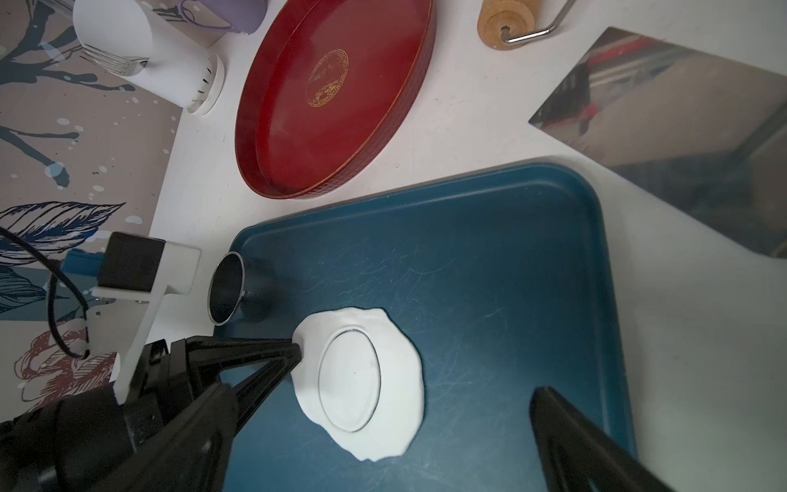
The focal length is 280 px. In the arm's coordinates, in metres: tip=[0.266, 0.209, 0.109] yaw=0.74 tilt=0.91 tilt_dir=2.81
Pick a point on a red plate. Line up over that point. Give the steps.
Red plate: at (337, 72)
Where the gripper would land: (476, 371)
Error right in the picture: about -0.139 m
Error up in the picture: about 0.292 m
Picture right, in the arm's axes = (cos(yaw), sin(yaw)) = (cos(0.74), sin(0.74)) = (0.738, 0.674)
Picture up, in the arm's axes = (-sin(yaw), cos(yaw)) = (-0.674, 0.738)
Move = error right * picture right + error up * picture up = -0.139 * (0.738, 0.674) + 0.292 * (-0.674, 0.738) = (-0.299, 0.122) m
New position = tip + move = (0.266, 0.209) + (-0.299, 0.122) = (-0.033, 0.331) m
Length of the move = sqrt((-0.299)^2 + 0.122^2) = 0.323 m
Lined up before moving (within 0.02 m)? 0.323 >= 0.02, so no
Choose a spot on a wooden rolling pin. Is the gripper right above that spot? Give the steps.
Wooden rolling pin: at (501, 19)
Where the gripper would land: (476, 371)
Error right in the picture: about 0.043 m
Error up in the picture: about 0.217 m
Picture right, in the arm's axes = (cos(yaw), sin(yaw)) = (cos(0.74), sin(0.74)) = (0.738, 0.674)
Picture up, in the arm's axes = (-sin(yaw), cos(yaw)) = (-0.674, 0.738)
Move = error right * picture right + error up * picture up = 0.043 * (0.738, 0.674) + 0.217 * (-0.674, 0.738) = (-0.115, 0.189) m
New position = tip + move = (0.266, 0.209) + (-0.115, 0.189) = (0.151, 0.398) m
Length of the move = sqrt((-0.115)^2 + 0.189^2) = 0.221 m
Lined up (within 0.02 m)? 0.221 >= 0.02, so no
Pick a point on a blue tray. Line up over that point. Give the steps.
Blue tray: at (479, 258)
Where the gripper would land: (476, 371)
Error right in the picture: about 0.008 m
Error up in the picture: about 0.066 m
Picture right, in the arm's axes = (cos(yaw), sin(yaw)) = (cos(0.74), sin(0.74)) = (0.738, 0.674)
Picture up, in the arm's axes = (-sin(yaw), cos(yaw)) = (-0.674, 0.738)
Move = error right * picture right + error up * picture up = 0.008 * (0.738, 0.674) + 0.066 * (-0.674, 0.738) = (-0.039, 0.054) m
New position = tip + move = (0.266, 0.209) + (-0.039, 0.054) = (0.227, 0.263) m
Length of the move = sqrt((-0.039)^2 + 0.054^2) = 0.067 m
Lined up before moving (within 0.02 m)? 0.067 >= 0.02, so no
